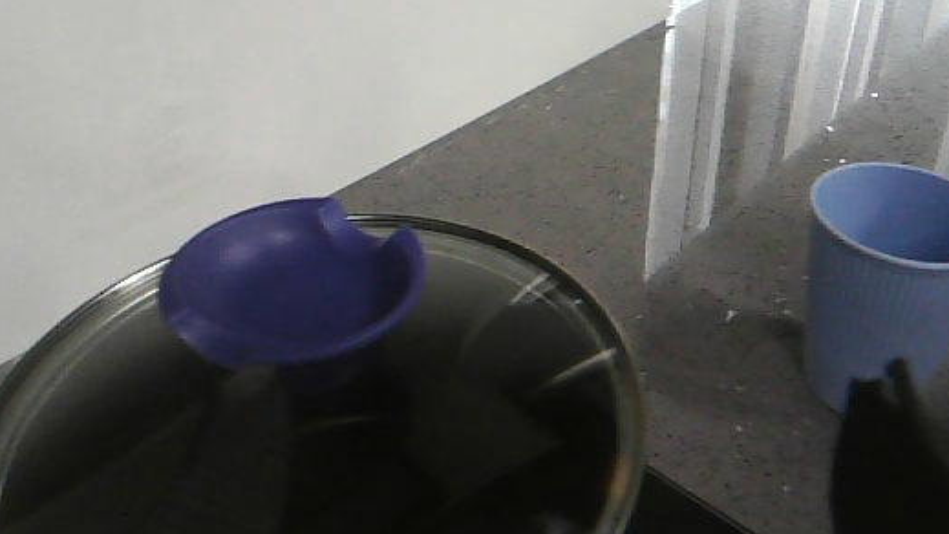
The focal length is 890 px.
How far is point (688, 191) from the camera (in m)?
0.600
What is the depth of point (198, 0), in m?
0.462
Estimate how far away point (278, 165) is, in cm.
54.1
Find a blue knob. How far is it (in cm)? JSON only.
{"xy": [295, 275], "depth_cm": 23.3}
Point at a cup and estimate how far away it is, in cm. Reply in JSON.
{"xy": [896, 271], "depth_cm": 38.5}
